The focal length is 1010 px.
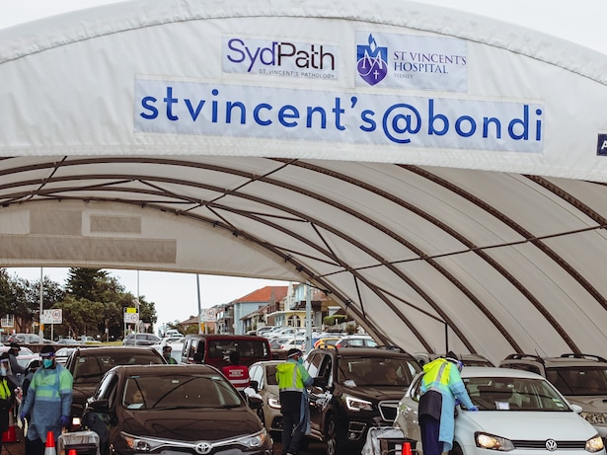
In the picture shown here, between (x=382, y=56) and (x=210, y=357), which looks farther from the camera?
(x=210, y=357)

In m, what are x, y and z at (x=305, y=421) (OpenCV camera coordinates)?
(0.03, 3.16, 16.42)

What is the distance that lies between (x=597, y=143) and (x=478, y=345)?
13240mm

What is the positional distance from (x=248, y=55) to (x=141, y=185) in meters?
13.1

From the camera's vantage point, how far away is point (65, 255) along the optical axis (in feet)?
87.0

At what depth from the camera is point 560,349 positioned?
21.7 metres

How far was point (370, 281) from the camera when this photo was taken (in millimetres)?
26520

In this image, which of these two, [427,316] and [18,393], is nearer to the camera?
[18,393]

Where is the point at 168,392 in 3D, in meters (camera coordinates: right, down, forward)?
(-1.71, 2.08, 12.83)

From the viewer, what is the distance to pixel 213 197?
78.9 feet

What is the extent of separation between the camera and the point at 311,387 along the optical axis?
17176 millimetres

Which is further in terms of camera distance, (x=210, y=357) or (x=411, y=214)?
(x=210, y=357)

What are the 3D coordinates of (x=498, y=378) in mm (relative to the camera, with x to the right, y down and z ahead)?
(2575, 1990, 13254)

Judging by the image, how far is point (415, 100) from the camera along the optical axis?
452 inches

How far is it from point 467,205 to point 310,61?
7853 millimetres

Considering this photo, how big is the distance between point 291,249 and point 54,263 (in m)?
6.26

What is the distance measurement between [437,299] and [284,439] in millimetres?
8790

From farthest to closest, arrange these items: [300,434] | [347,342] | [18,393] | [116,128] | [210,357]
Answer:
[347,342]
[210,357]
[18,393]
[300,434]
[116,128]

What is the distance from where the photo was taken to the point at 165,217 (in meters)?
27.3

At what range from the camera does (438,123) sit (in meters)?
11.6

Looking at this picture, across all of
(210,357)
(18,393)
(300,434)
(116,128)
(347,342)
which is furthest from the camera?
(347,342)

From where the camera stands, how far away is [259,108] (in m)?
11.2

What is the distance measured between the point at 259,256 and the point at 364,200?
8.30m
